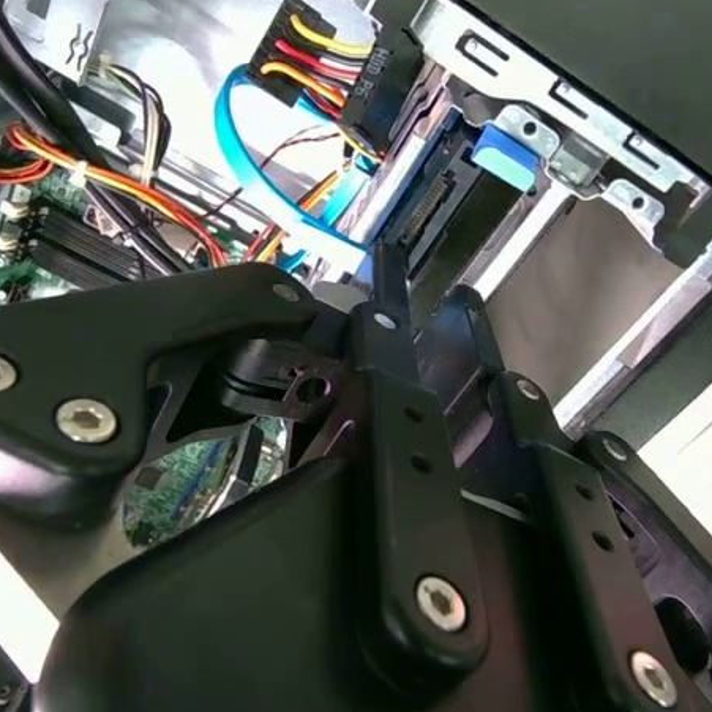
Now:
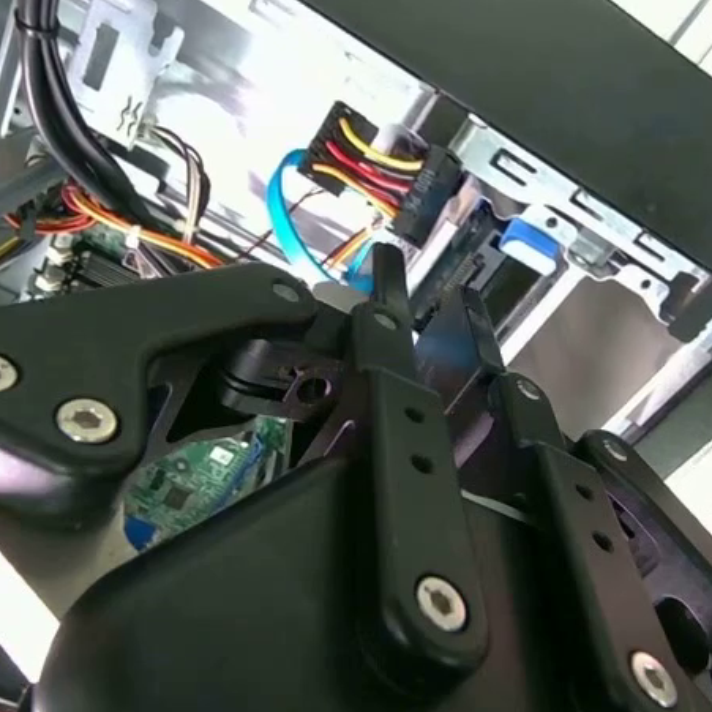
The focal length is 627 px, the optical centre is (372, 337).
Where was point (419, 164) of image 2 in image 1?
[371, 46]
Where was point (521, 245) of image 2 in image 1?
[496, 155]
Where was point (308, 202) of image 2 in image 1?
[280, 155]
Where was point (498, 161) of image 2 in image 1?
[465, 46]
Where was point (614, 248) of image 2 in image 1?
[602, 159]
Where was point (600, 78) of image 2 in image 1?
out of view
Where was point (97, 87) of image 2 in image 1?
[42, 15]
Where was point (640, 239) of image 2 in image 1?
[630, 141]
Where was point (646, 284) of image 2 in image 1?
[638, 203]
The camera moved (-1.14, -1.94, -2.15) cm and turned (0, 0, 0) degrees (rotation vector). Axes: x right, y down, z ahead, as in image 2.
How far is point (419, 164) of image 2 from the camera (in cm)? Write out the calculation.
Match in image 1: (371, 46)
Lens distortion: small
Without the rotation = (371, 46) rotated by (0, 0, 0) degrees = (371, 46)
Shift in y = 46 - 164 = -118 px
Pixels from centre = 46 - 337 = -291 px
Depth = (focal length · move down - pixels from centre · move ahead) / shift = (627 · (-1.94) - (-291) · (-2.15)) / (-118) = (-1216.38 - 625.65) / (-118) = -1842.03 / (-118) = 15.6 cm
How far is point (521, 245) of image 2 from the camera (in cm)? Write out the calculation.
Match in image 1: (496, 155)
Lens distortion: small
Without the rotation = (496, 155) rotated by (0, 0, 0) degrees = (496, 155)
Shift in y = 155 - 245 = -90 px
Pixels from centre = 155 - 337 = -182 px
Depth = (focal length · move down - pixels from centre · move ahead) / shift = (627 · (-1.94) - (-182) · (-2.15)) / (-90) = (-1216.38 - 391.3) / (-90) = -1607.68 / (-90) = 17.9 cm
